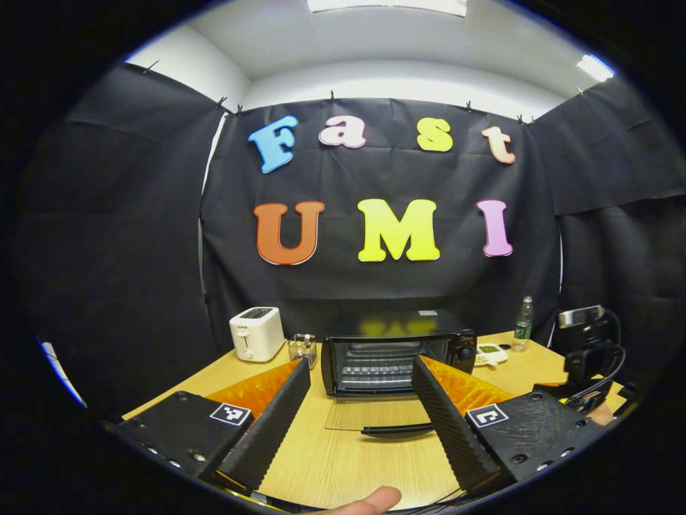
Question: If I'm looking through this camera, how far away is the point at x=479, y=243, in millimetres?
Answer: Roughly 848 millimetres from the viewpoint.

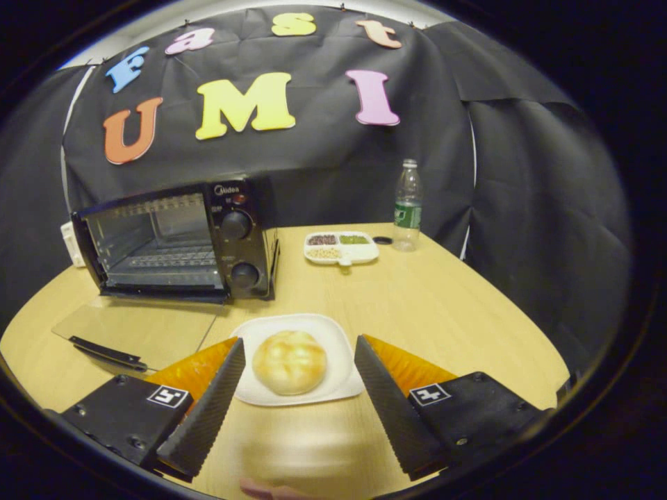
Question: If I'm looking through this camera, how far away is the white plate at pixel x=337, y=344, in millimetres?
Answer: Roughly 232 millimetres from the viewpoint.

